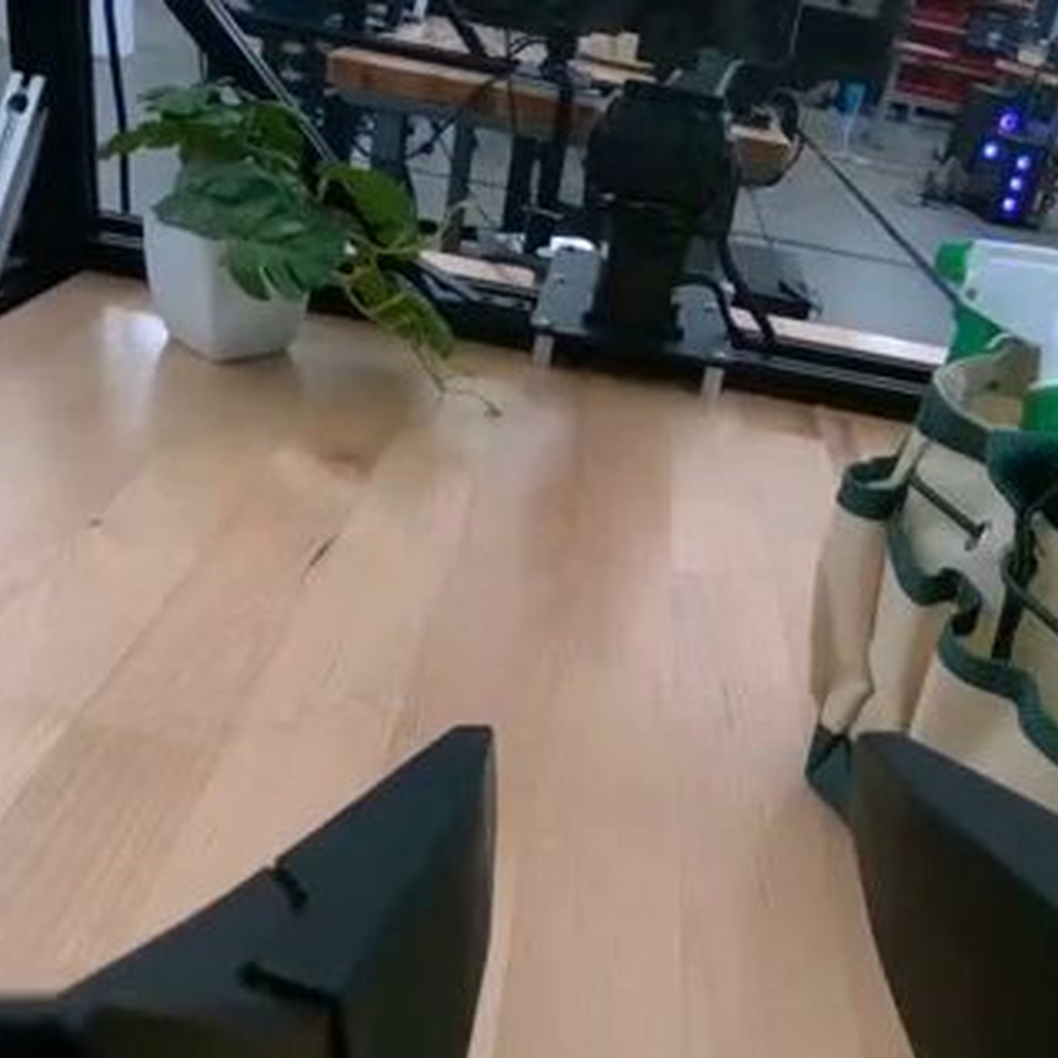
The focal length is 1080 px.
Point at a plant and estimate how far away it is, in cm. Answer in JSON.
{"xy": [312, 235], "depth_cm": 51.5}
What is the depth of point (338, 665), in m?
0.37
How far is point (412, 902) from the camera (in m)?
0.07
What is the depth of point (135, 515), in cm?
43.0
